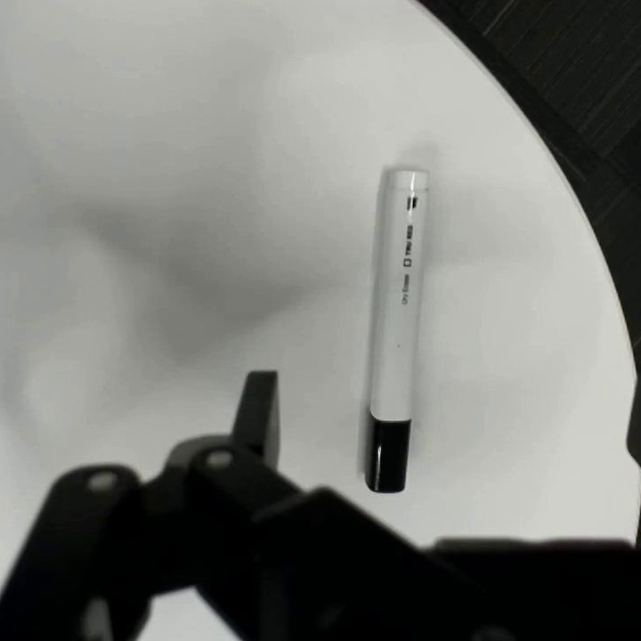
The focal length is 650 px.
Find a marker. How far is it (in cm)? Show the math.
Location: (406, 197)
Edges: (383, 491), (406, 170)
Apparent size = sqrt((406 - 383)^2 + (491 - 170)^2) = 322 px
Actual size ≈ 13.4 cm
Depth = focal length * actual size / apparent size = 650 * 13.4 / 322 = 27.0 cm
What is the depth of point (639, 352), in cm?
116.6
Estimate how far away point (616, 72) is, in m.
1.008
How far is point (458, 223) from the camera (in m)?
0.266
